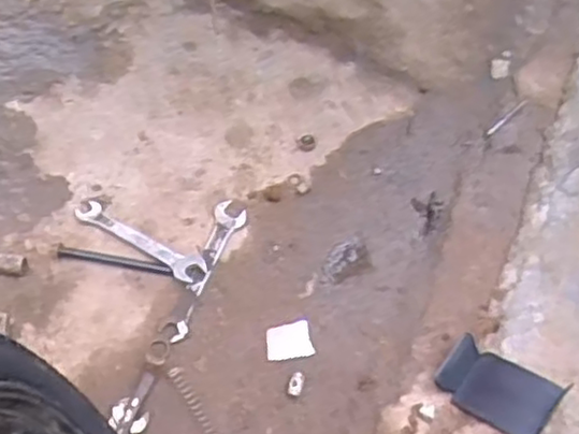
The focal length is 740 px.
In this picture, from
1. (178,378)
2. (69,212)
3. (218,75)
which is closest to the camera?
(178,378)

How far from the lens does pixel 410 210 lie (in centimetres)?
77.5

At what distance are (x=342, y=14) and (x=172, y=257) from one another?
1.243 ft

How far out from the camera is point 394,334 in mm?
712

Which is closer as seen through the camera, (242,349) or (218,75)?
(242,349)

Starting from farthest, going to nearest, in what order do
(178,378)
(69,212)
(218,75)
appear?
(218,75)
(69,212)
(178,378)

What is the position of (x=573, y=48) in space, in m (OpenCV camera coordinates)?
(0.328, -0.195, 0.871)

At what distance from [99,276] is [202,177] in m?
0.15

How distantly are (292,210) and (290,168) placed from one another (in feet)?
0.17

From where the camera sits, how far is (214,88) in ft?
2.77

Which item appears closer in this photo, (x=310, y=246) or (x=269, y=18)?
(x=310, y=246)

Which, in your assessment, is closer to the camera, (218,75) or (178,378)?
(178,378)

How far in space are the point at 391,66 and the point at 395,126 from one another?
0.09 m

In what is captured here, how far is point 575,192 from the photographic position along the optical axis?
763mm

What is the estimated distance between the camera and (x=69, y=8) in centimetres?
88.5

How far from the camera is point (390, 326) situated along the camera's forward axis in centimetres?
71.6

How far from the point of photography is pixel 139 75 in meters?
0.84

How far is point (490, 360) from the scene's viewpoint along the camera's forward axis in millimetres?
677

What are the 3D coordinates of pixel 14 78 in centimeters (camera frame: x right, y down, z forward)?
(-31.7, -15.9, 83.5)

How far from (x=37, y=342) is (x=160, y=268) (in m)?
0.14

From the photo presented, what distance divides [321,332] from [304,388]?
59 millimetres

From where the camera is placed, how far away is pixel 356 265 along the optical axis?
0.74 meters

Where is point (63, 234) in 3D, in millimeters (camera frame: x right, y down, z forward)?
(-231, 18, 743)
